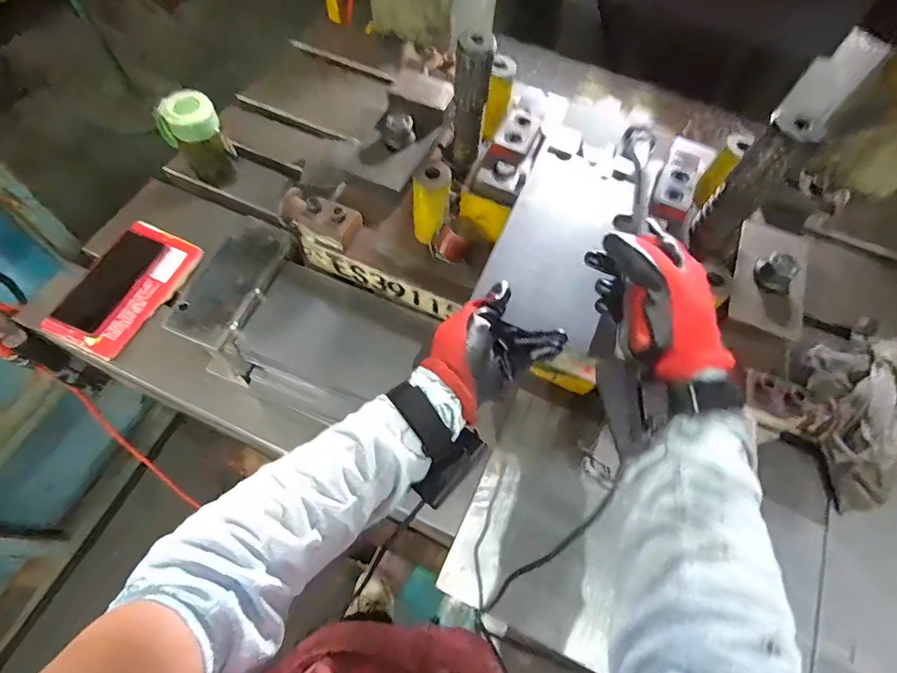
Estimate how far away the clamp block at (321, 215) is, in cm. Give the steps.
Opposite edges: (281, 202), (357, 233)
Physical size ≈ 9.5 cm
Size in pixels = sqrt((357 - 281)^2 + (233 - 202)^2) = 82 px
Focal length ≈ 470 px
Distance = focal length * physical size / size in pixels = 470 * 9.5 / 82 = 54.5 cm
